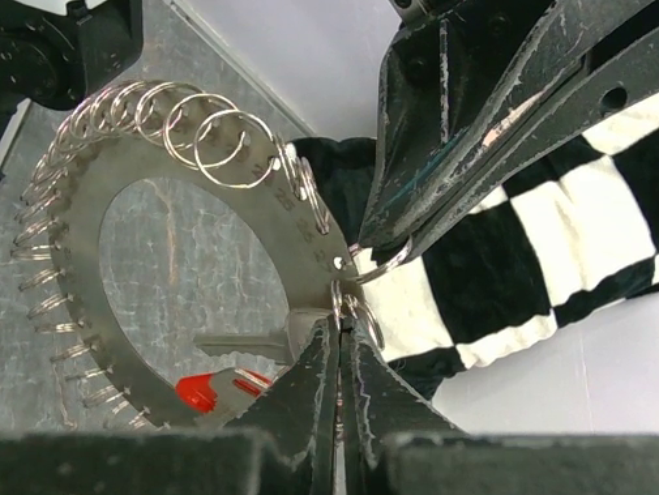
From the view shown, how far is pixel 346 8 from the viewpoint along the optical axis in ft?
2.253

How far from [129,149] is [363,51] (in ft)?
2.027

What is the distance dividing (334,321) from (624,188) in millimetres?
614

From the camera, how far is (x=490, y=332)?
0.697 m

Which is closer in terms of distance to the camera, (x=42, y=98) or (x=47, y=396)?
(x=42, y=98)

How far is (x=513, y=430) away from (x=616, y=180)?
0.407m

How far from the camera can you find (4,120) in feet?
1.370

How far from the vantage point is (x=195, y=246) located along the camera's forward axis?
56.0cm

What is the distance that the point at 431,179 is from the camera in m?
0.156

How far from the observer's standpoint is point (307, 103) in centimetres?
81.7

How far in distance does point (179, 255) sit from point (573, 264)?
45.7cm

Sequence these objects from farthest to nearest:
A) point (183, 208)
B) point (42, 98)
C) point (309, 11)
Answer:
point (309, 11)
point (183, 208)
point (42, 98)

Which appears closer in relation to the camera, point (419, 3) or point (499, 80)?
point (499, 80)

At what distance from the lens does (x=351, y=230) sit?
0.699 meters

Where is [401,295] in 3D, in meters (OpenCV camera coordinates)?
(0.088, 0.059, 0.689)

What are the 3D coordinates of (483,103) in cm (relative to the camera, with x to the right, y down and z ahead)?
(4.5, -4.2, 16.5)

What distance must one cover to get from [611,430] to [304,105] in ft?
2.064

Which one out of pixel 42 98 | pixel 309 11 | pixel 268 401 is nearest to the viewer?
pixel 268 401

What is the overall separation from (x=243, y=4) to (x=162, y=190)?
28.9 centimetres

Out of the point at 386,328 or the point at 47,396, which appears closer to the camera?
the point at 47,396

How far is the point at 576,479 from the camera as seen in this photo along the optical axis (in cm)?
3.1

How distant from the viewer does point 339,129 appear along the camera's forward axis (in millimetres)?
858

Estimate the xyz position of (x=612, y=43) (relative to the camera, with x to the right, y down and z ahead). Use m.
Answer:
(0.079, -0.056, 0.155)
